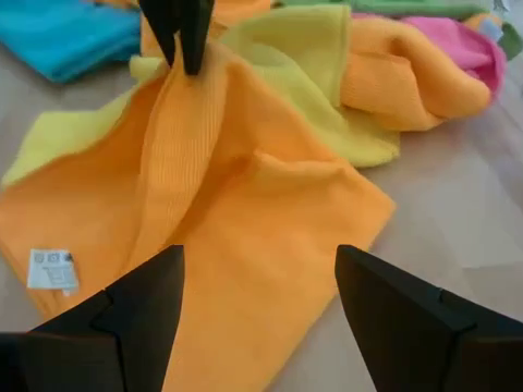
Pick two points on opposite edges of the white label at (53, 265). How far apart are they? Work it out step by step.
Real span ≈ 2.3 cm
Edge pixels: (51, 289), (56, 249)
Span in pixels = √((56 - 51)² + (289 - 249)²) = 40 px
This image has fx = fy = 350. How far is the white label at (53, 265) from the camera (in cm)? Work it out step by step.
Depth = focal length · real span / span in pixels = 350 · 2.3 / 40 = 20.1 cm
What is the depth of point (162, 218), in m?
0.19
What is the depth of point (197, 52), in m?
0.20
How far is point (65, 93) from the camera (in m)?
0.33
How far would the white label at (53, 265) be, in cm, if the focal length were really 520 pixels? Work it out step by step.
Depth = focal length · real span / span in pixels = 520 · 2.3 / 40 = 29.9 cm
